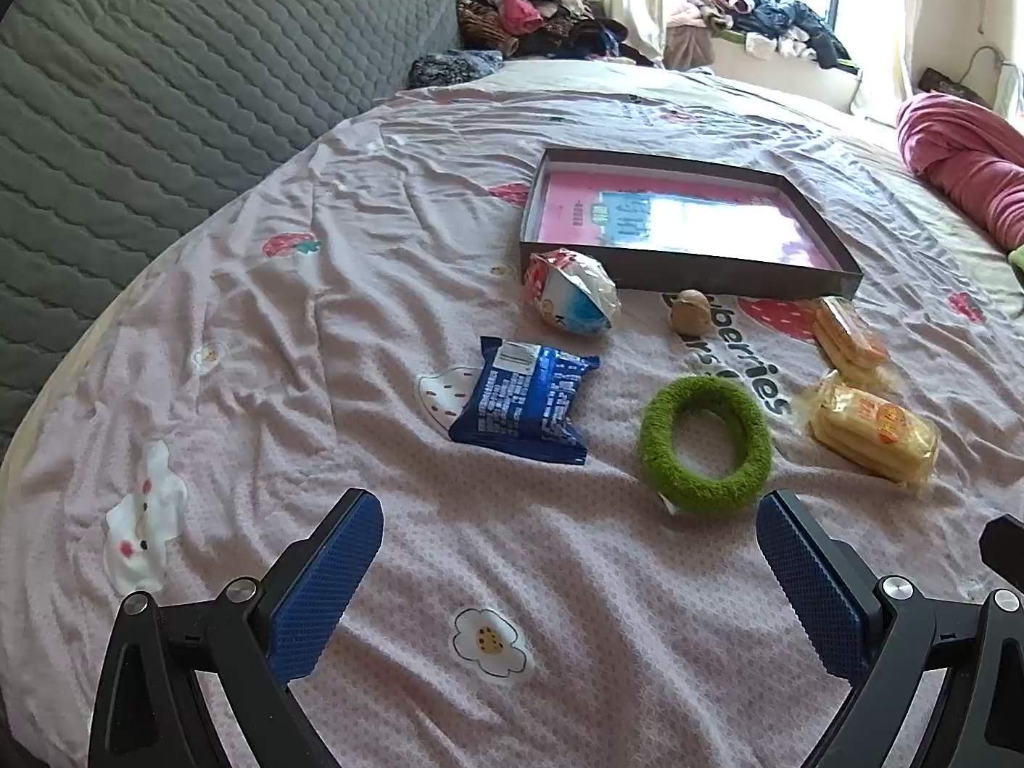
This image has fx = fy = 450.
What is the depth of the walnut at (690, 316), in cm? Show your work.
True size ≈ 3.4 cm
Endpoints: (686, 290), (694, 338)
Size in the image = √((694 − 686)² + (338 − 290)²) = 49 px
Distance = focal length × true size ÷ size in the image = 450 × 3.4 ÷ 49 = 31.2 cm
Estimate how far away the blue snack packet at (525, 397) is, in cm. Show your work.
True size ≈ 6.1 cm
Endpoints: (514, 454), (536, 345)
Size in the image = √((536 − 514)² + (454 − 345)²) = 111 px
Distance = focal length × true size ÷ size in the image = 450 × 6.1 ÷ 111 = 24.7 cm
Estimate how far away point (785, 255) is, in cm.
39.8
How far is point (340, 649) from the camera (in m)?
0.140
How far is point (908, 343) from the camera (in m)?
0.308
